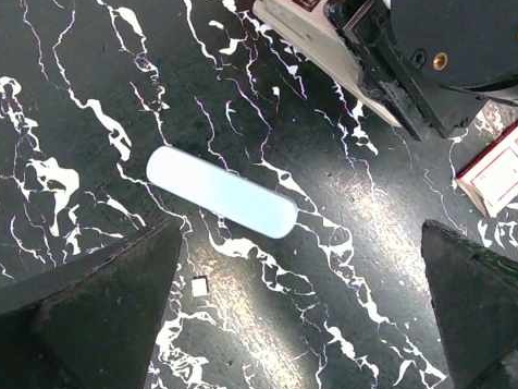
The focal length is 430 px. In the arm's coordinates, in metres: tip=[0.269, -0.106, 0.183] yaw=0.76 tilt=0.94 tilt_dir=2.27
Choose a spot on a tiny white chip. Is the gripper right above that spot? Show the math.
Tiny white chip: pixel (200, 289)
Going straight down, the gripper lands at: (284, 217)
Gap right in the picture ≈ -0.059 m
Gap up in the picture ≈ -0.055 m
Picture right, in the arm's axes = (cos(yaw), sin(yaw)) = (cos(0.76), sin(0.76)) = (0.725, 0.689)
Picture up, in the arm's axes = (-sin(yaw), cos(yaw)) = (-0.689, 0.725)
Move = gap right × picture right + gap up × picture up = -0.059 × (0.725, 0.689) + (-0.055) × (-0.689, 0.725) = (-0.005, -0.081) m
New position = tip + move = (0.269, -0.106) + (-0.005, -0.081) = (0.264, -0.187) m
Length of the move = √((-0.005)² + (-0.081)²) = 0.081 m
Lined up (within 0.02 m)? 0.081 ≥ 0.02, so no
